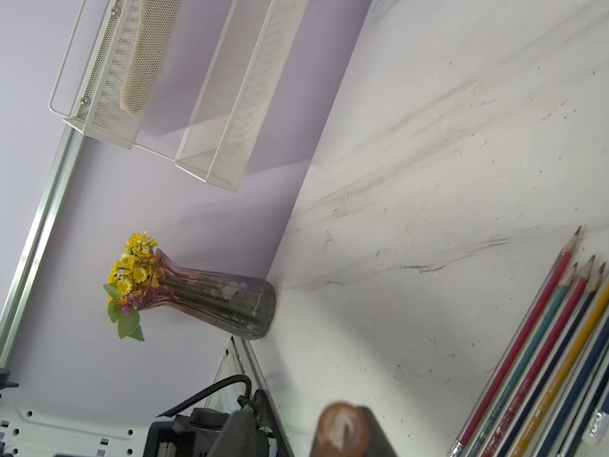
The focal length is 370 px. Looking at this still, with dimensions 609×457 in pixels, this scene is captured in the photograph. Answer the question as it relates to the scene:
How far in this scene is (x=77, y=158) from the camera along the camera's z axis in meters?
0.603

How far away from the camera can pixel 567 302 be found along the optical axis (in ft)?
0.820

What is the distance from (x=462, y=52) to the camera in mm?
420

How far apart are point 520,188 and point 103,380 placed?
755 millimetres

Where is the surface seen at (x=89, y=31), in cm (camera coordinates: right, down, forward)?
(-34.1, -29.0, 56.6)

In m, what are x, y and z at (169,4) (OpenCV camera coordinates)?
(-0.189, -0.291, 0.499)

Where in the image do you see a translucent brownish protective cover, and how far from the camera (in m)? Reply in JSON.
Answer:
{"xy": [341, 435], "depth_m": 0.079}

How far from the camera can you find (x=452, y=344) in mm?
320

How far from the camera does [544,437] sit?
9.33 inches

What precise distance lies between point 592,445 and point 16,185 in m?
0.755

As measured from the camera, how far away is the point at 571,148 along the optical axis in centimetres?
28.0

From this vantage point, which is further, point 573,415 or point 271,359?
point 271,359

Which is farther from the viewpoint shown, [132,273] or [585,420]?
[132,273]

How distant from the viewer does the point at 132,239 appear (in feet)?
1.899

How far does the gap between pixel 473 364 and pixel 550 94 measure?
0.708 ft

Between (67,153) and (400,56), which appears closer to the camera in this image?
(400,56)

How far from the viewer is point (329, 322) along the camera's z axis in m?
0.493

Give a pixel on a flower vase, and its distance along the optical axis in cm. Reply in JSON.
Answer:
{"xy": [222, 304], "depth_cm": 62.1}

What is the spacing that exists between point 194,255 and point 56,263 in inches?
9.21
